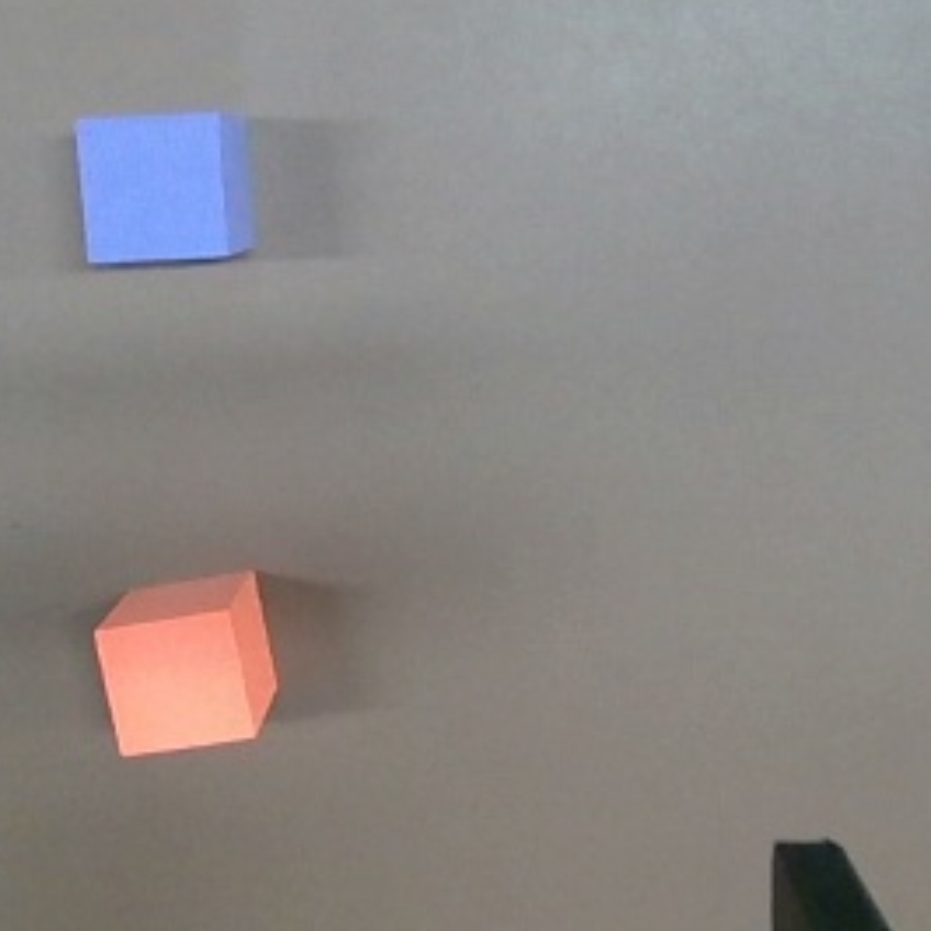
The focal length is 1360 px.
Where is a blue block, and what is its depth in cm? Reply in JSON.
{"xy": [162, 176], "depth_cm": 55.9}
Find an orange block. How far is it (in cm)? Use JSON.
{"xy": [187, 666], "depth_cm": 59.5}
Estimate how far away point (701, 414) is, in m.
0.63
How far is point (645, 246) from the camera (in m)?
0.62
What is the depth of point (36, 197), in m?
0.62
